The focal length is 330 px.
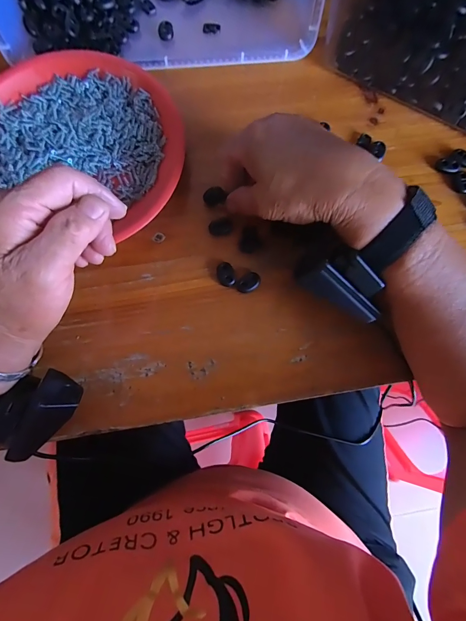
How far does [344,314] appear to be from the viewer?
0.292 metres

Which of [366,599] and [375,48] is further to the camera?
[375,48]

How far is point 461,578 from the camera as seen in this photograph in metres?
0.182

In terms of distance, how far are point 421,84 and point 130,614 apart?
0.490 meters

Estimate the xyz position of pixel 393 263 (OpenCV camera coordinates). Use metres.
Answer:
(0.108, -0.031, 0.225)

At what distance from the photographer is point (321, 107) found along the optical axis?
34.2 centimetres

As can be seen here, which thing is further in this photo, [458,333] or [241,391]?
[241,391]

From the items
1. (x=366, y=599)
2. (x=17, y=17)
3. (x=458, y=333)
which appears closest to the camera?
(x=366, y=599)

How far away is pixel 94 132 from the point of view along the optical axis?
308mm

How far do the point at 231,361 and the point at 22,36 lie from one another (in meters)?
0.369

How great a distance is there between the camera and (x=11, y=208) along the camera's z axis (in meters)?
0.176

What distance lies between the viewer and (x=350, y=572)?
0.672ft

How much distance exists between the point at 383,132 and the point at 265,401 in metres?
0.287

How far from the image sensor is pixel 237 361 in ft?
0.953

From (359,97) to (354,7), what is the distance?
0.101m

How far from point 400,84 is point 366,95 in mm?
32

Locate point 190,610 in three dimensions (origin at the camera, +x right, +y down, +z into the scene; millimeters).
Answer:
(-24, 167, 186)

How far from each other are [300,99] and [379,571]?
0.409 meters

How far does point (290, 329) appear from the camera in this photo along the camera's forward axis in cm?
29.6

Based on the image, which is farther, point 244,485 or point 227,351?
point 244,485

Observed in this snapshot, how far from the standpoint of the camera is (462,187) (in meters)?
0.321

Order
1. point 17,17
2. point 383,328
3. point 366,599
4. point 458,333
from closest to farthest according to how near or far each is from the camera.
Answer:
point 366,599 → point 458,333 → point 383,328 → point 17,17

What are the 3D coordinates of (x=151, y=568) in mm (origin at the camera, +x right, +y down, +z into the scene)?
(-52, 165, 214)
